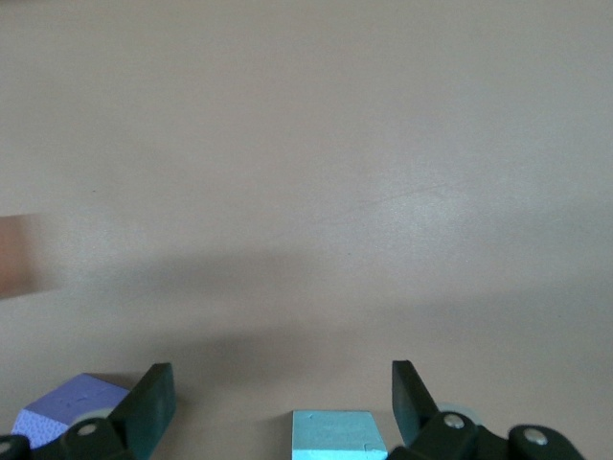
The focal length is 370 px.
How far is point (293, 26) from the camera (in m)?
0.305
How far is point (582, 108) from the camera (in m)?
0.306
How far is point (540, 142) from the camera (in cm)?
30.4
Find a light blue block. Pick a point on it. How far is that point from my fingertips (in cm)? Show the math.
Where the fingertips would meet: pixel (284, 366), depth ≈ 16.4 cm
Light blue block: pixel (324, 435), depth ≈ 25.8 cm
Forward = object depth - fingertip depth = 25.8 - 16.4 = 9.4 cm
Right of the fingertips ≈ 2.2 cm
Down from the fingertips ≈ 8.3 cm
Straight-line distance = √(forward² + right² + down²) = √(9.4² + 2.2² + 8.3²) = 12.7 cm
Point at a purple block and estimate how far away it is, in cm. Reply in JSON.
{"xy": [86, 395], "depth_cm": 26.9}
